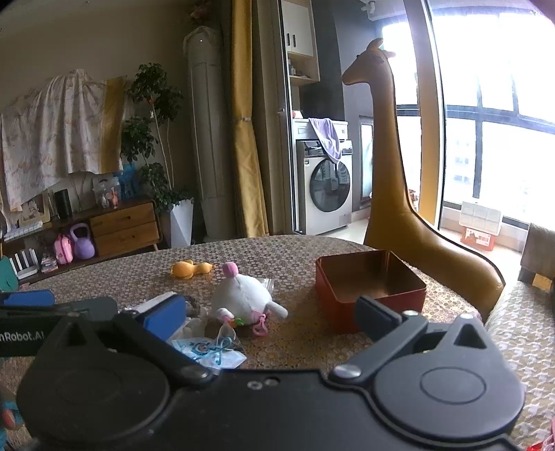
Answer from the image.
Which one is farther, camera-wise: the point at [469, 273] or the point at [459, 83]?

The point at [459, 83]

From the camera, how far is the point at [457, 209]? Give it in feet.

6.8ft

quick q: the point at [258, 70] under 9.9ft from the cam? (Y/N)

Y

